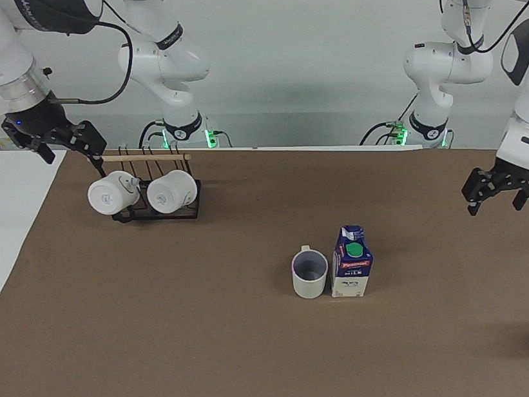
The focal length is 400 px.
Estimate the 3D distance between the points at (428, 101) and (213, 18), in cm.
88.7
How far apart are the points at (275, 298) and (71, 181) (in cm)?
71.0
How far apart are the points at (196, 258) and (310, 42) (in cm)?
106.7
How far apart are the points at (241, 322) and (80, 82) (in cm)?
141.6
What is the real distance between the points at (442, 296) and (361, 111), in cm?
119.4
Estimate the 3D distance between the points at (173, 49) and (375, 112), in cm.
110.4
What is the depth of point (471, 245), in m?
1.04
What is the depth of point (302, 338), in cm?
89.4
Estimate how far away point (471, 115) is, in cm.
195.1
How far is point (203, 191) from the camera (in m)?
1.13
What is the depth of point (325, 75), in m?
1.74
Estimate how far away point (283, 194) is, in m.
1.14
